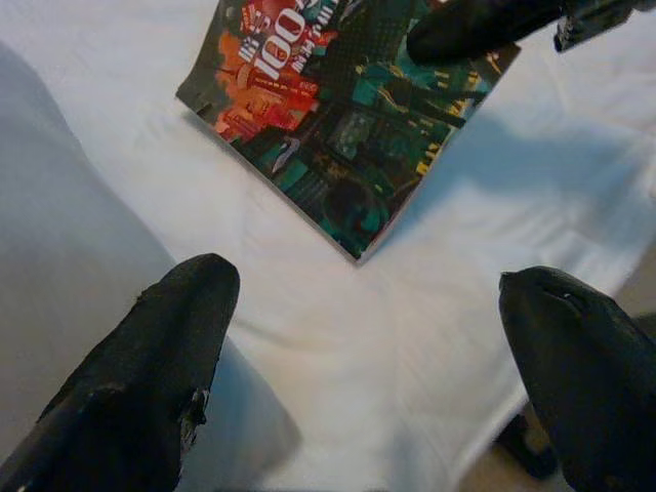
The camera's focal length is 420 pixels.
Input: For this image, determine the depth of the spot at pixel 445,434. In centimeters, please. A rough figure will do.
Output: approx. 26 cm
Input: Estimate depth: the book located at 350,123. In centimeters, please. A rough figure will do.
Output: approx. 26 cm
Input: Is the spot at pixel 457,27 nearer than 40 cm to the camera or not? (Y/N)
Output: Y
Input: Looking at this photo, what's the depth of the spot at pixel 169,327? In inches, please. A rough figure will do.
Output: approx. 3 in
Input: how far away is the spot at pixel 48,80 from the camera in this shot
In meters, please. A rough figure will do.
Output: approx. 0.37 m
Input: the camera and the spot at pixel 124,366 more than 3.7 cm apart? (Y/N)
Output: Y
